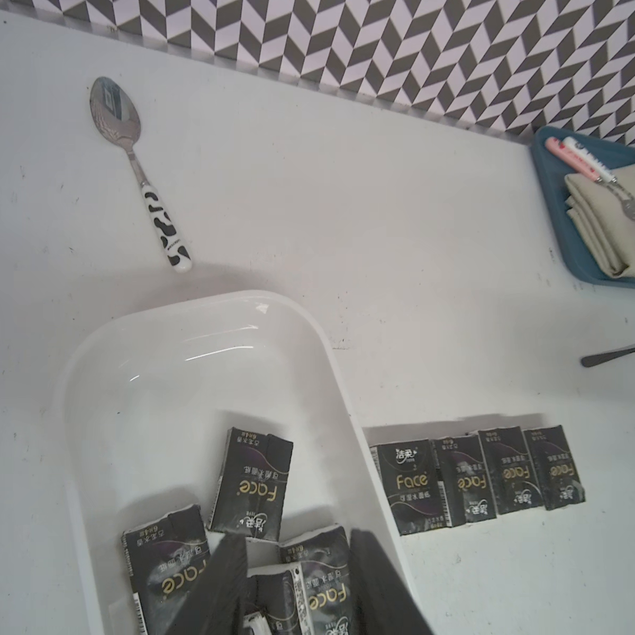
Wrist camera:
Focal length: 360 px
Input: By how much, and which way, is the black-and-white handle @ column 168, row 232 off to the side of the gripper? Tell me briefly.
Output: Around 9 cm to the left.
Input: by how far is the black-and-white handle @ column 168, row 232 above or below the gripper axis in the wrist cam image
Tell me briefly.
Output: Moving 2 cm up aligns it.
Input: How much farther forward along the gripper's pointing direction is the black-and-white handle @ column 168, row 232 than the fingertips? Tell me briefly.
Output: The black-and-white handle @ column 168, row 232: 24 cm.
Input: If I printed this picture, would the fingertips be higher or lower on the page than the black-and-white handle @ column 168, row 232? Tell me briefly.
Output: The fingertips are lower in the picture.
